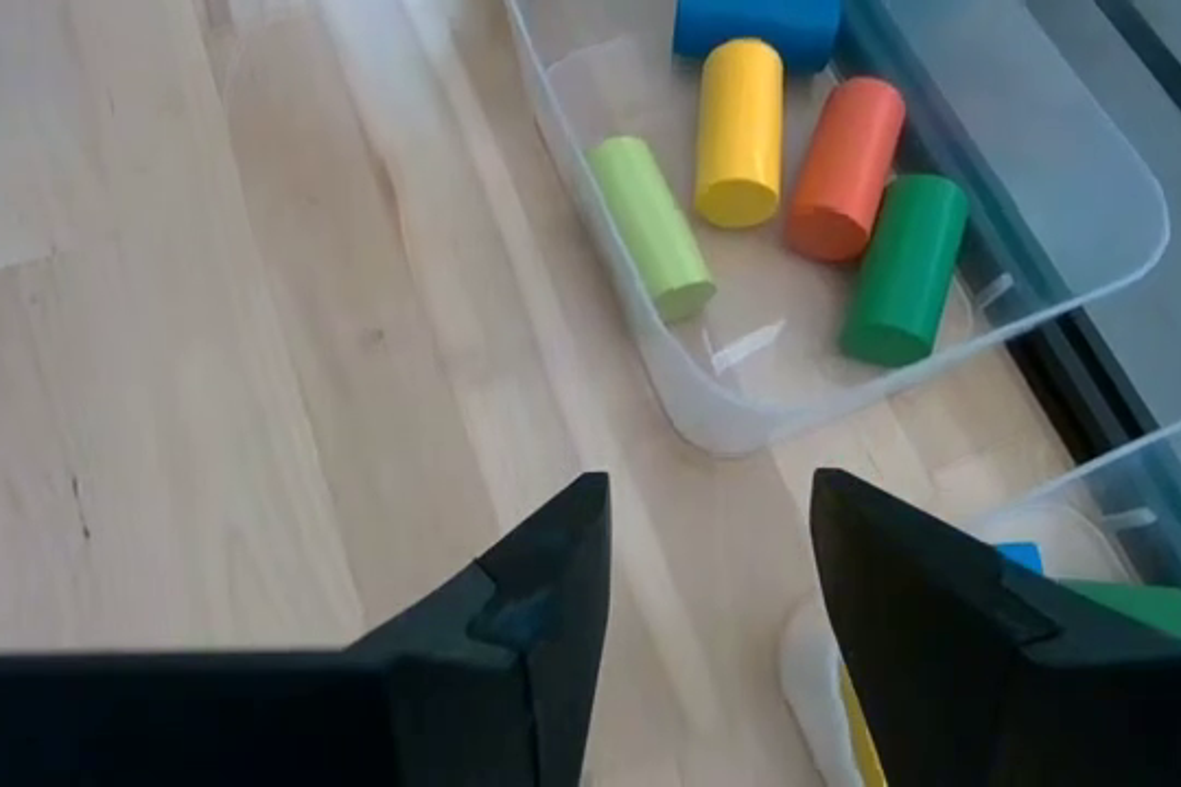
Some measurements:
### In which direction, right or left, would the orange block at pixel (x=849, y=154) travel across the frame if it were brought toward the middle?
left

### In image pixels, stepping by dx = x of the orange block at pixel (x=849, y=154) minus x of the green block at pixel (x=1147, y=602) moves you which way, left or right?
left

### In which direction, left or right, would the green block at pixel (x=1147, y=602) travel across the frame if it were brought toward the middle?
left

